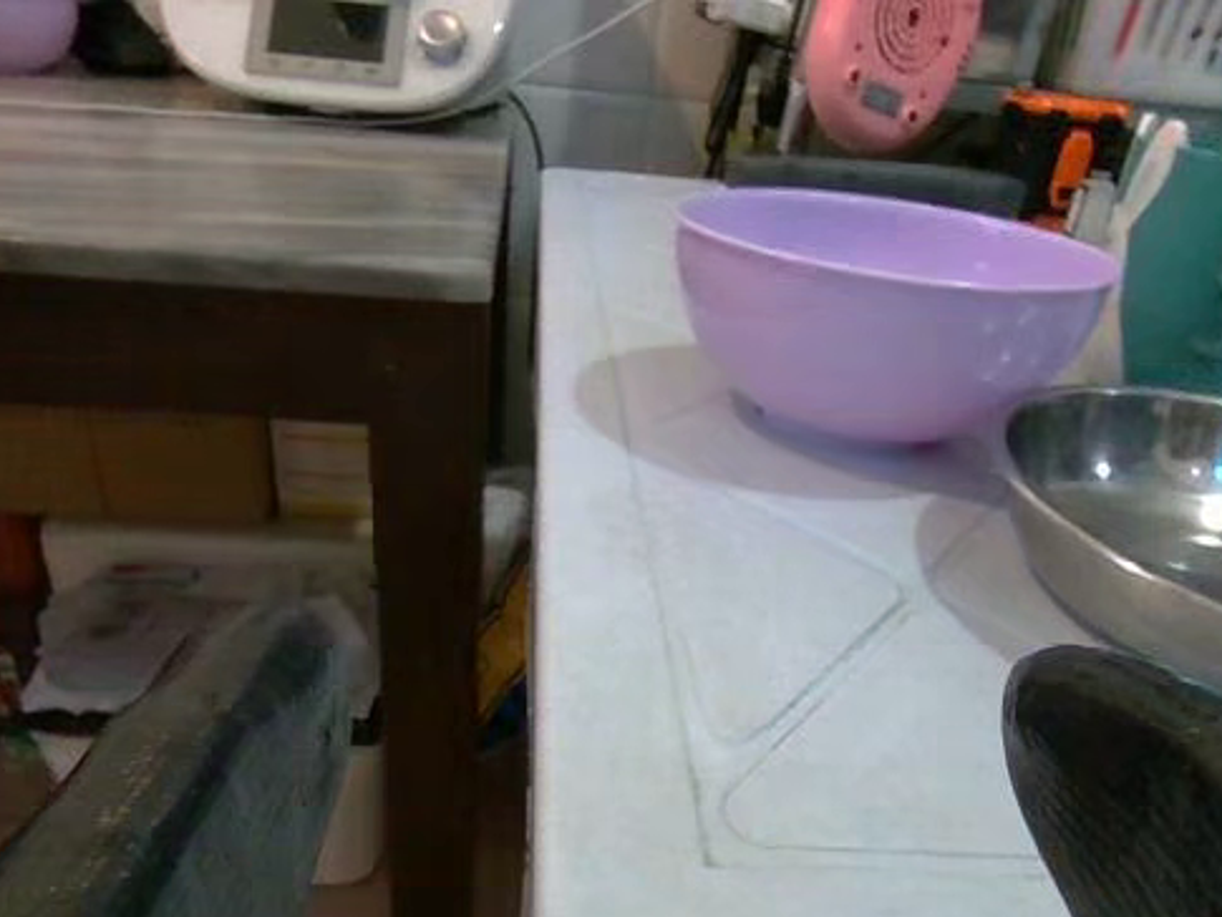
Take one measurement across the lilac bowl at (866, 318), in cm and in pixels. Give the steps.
True size ≈ 12.0 cm
Edge pixels: (682, 289), (1080, 353)
Size in pixels = √((1080 − 682)² + (353 − 289)²) = 403 px
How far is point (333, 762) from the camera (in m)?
0.10
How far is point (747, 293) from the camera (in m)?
0.30
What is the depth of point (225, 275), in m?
0.48
